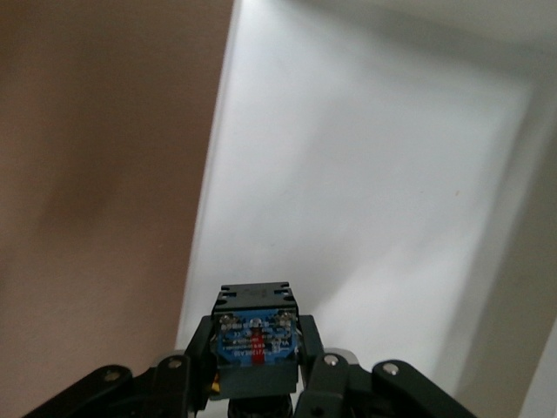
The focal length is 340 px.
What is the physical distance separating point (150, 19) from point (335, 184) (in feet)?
0.424

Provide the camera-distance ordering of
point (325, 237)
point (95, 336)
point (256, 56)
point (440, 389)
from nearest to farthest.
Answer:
point (440, 389) < point (256, 56) < point (325, 237) < point (95, 336)

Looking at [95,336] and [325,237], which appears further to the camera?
[95,336]

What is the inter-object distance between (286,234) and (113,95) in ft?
0.391

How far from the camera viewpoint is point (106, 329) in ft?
0.679

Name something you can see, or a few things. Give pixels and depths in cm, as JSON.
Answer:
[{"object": "small dark blue-black blocky button", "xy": [255, 340], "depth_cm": 13.0}]

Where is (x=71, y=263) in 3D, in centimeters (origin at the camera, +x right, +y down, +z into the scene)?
(-12.4, 3.1, 19.8)

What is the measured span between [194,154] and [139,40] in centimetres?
6.5

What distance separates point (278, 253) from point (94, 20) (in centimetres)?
15.6

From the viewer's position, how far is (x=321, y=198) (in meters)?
0.181

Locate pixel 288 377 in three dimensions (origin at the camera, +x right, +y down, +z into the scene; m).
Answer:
(0.003, 0.066, 0.132)

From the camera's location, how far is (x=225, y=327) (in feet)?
0.426

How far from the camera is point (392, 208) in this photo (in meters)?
0.187

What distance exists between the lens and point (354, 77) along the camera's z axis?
170 millimetres

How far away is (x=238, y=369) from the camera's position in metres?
0.128

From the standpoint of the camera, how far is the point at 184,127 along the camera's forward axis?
185mm

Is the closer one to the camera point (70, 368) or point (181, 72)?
point (181, 72)

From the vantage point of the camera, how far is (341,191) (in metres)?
0.181
